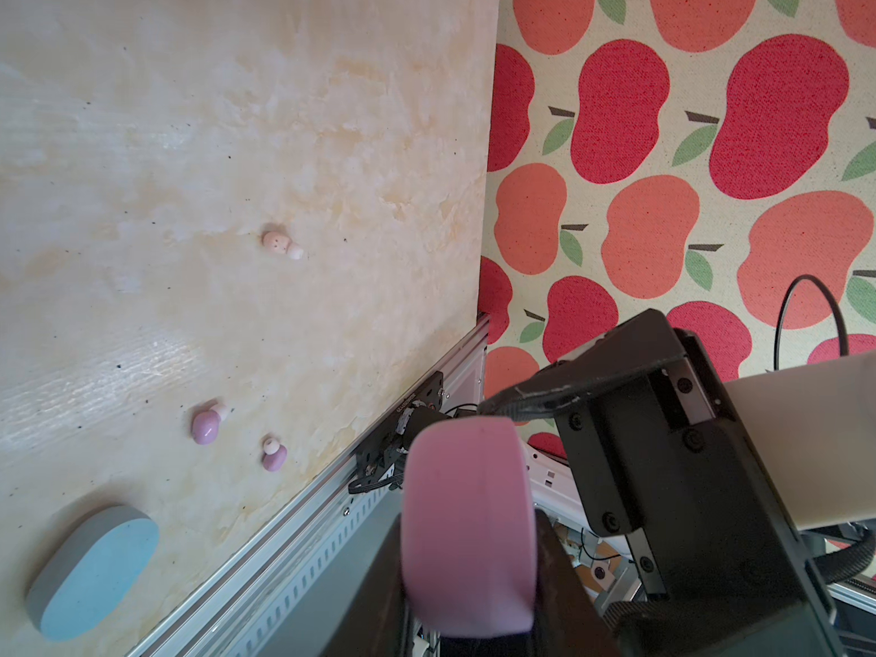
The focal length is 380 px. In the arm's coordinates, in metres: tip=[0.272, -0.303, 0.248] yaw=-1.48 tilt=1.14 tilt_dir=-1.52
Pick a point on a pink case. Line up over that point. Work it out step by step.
Pink case: at (467, 509)
Where the gripper would land: (22, 319)
Gap right in the image ≈ -0.012 m (as if seen from straight overhead; perspective puts the point's pixel right of the landing spot)
Gap up in the image ≈ 0.025 m (as if seen from straight overhead; perspective puts the point's pixel below the landing spot)
Image right, in the arm's axes = (cos(yaw), sin(yaw)) = (cos(-1.48), sin(-1.48)) = (0.091, -0.996)
Image up, in the arm's axes = (-sin(yaw), cos(yaw)) = (0.996, 0.091)
Move = gap right × image right + gap up × image up = -0.012 × (0.091, -0.996) + 0.025 × (0.996, 0.091) = (0.024, 0.014) m
New position = tip + move = (0.272, -0.303) + (0.024, 0.014) = (0.296, -0.289) m
Length of the move = √(0.024² + 0.014²) = 0.028 m
Lined up already (within 0.02 m)? 0.028 ≥ 0.02, so no
